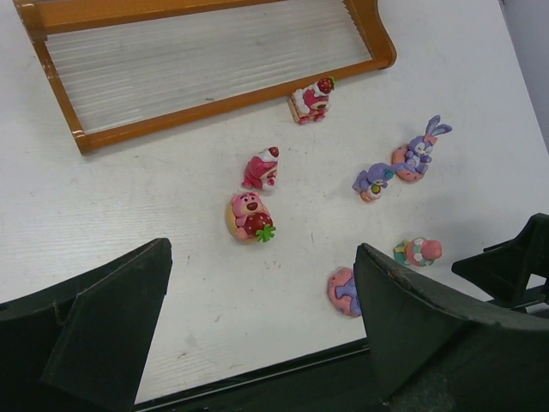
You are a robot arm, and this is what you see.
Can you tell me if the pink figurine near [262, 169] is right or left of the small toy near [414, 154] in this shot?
left
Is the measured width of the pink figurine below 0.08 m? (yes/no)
yes
